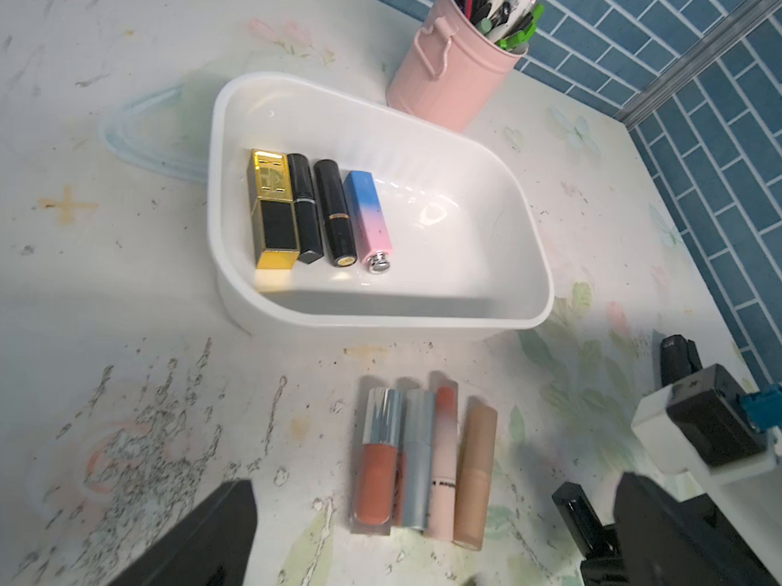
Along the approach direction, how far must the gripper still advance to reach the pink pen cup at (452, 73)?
Roughly 12.7 inches
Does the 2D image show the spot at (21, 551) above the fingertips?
No
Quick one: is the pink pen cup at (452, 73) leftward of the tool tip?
No
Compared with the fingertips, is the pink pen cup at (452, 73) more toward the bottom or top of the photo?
Top
